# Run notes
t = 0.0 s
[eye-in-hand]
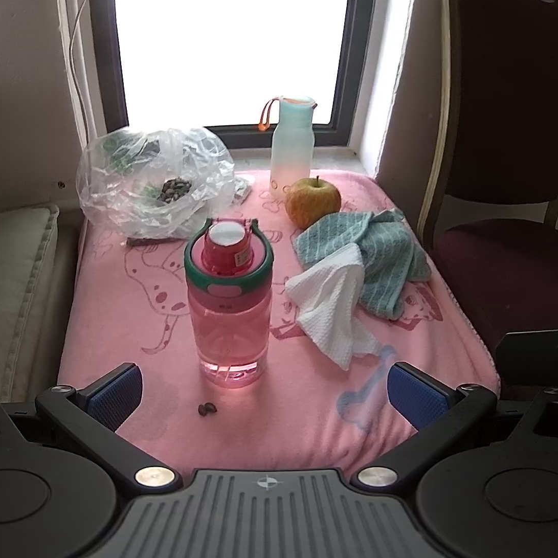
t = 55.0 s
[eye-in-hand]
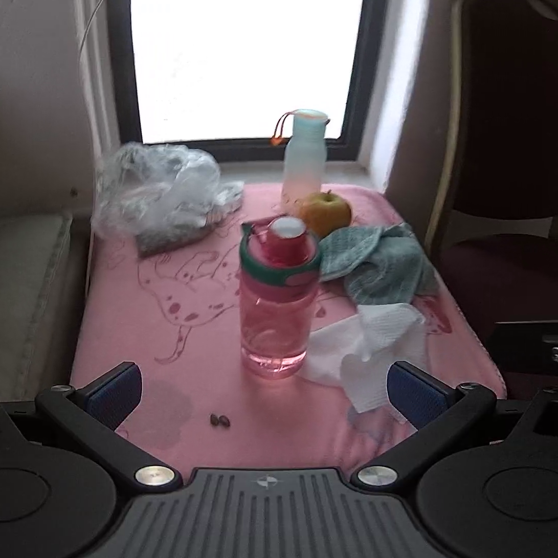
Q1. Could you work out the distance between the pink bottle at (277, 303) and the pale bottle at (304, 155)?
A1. 32.8cm

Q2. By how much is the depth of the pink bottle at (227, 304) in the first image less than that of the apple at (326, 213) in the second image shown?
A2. 25.4cm

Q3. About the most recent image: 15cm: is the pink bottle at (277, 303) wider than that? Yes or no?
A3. No

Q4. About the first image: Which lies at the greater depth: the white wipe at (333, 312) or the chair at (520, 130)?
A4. The chair

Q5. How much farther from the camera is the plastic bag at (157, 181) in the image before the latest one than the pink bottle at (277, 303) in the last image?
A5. 16.6cm

